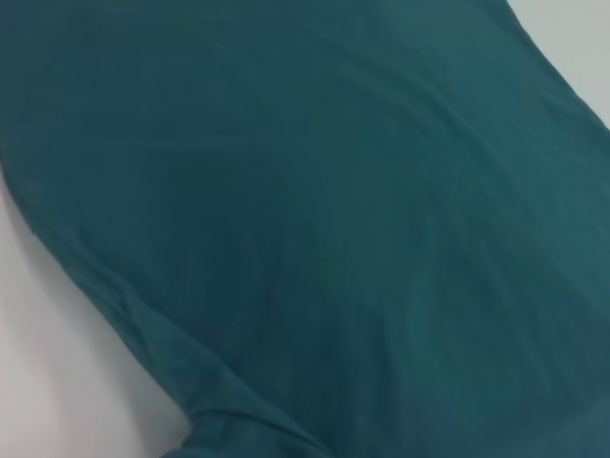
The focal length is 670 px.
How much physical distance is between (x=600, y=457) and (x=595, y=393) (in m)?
0.041

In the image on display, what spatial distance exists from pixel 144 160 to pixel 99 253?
0.070 m

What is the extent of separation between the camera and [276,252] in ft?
1.180

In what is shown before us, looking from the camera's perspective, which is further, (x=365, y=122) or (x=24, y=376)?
(x=365, y=122)

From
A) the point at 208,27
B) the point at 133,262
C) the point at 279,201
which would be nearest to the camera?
the point at 133,262

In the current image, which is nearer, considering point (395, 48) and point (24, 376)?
point (24, 376)

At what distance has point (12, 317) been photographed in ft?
0.919

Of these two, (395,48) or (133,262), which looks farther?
(395,48)

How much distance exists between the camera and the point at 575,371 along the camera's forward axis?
0.392 m

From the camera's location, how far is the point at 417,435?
31.8 centimetres

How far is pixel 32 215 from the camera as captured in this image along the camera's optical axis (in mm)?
315

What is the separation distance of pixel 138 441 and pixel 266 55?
0.987 feet

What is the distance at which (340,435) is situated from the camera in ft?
0.989

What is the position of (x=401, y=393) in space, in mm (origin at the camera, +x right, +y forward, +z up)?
(48, 331, -82)

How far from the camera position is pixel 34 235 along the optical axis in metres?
0.309

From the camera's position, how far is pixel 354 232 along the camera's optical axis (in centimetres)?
39.5

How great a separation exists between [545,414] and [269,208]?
7.36 inches

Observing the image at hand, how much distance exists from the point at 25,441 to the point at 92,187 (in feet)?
0.436

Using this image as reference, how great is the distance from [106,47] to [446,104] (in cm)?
26.5

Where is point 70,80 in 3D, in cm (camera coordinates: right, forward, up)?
(-13.3, 38.2, 8.4)

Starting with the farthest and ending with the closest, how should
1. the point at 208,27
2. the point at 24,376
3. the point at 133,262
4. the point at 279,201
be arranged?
the point at 208,27 > the point at 279,201 > the point at 133,262 > the point at 24,376

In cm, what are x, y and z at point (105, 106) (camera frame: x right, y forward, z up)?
(-11.2, 37.9, 6.9)

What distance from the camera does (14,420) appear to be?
25.4cm
